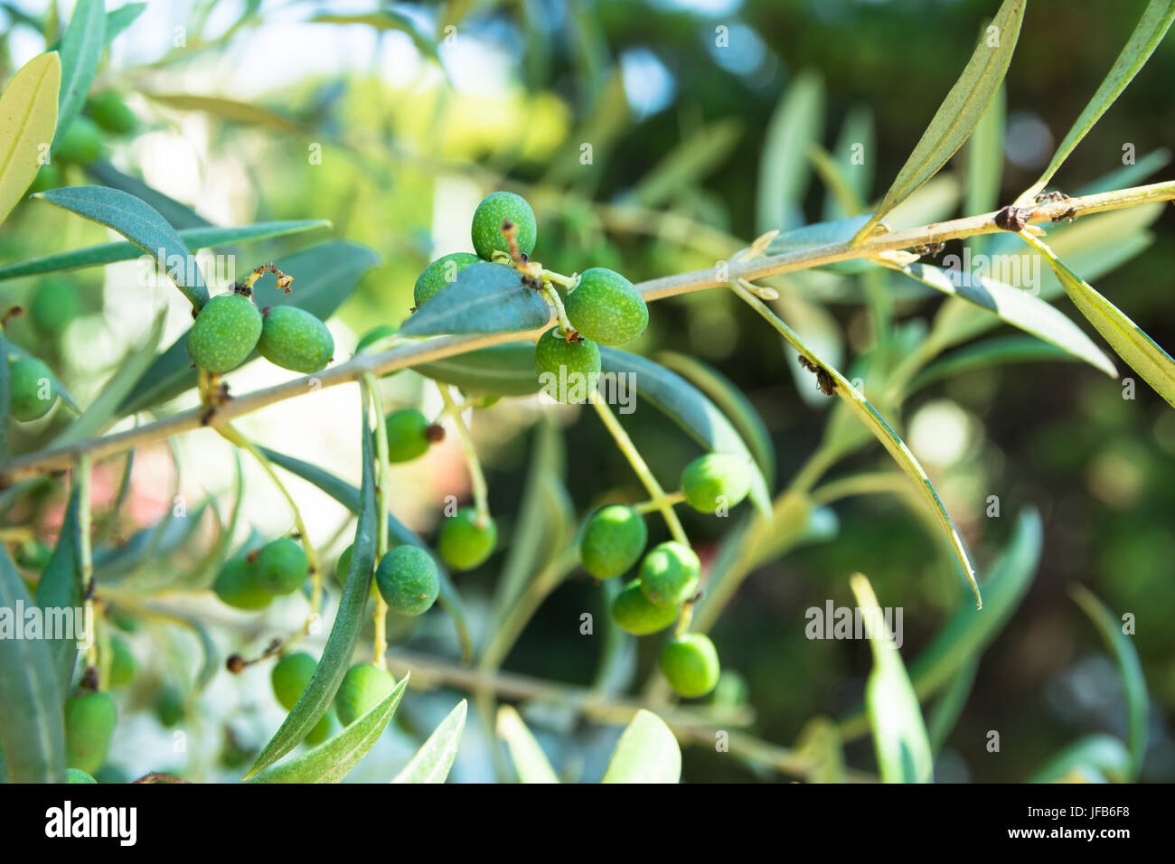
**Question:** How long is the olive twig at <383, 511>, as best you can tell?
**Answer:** 1.9 inches

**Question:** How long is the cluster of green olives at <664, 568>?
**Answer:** 1.8 inches

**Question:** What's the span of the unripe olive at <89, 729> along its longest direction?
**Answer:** 0.6 inches

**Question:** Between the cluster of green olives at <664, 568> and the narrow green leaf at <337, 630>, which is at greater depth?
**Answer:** The cluster of green olives

